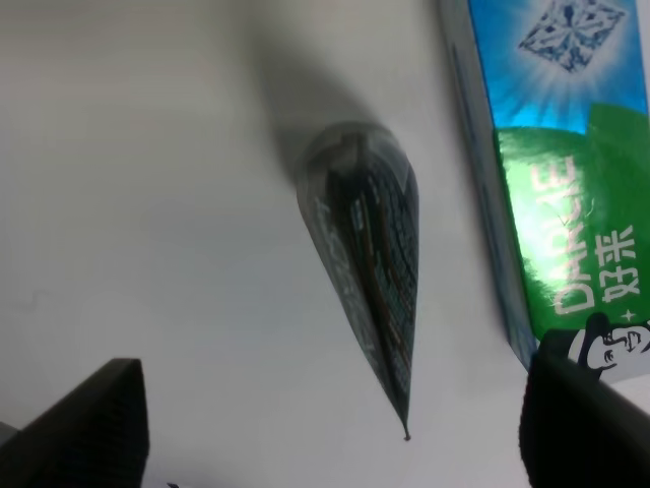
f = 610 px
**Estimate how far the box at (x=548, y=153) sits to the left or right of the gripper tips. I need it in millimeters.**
Right by 77 mm

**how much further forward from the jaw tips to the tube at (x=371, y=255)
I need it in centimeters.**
About 5 cm

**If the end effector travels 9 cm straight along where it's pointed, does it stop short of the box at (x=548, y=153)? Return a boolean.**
True

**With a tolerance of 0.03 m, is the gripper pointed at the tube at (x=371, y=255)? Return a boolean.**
True

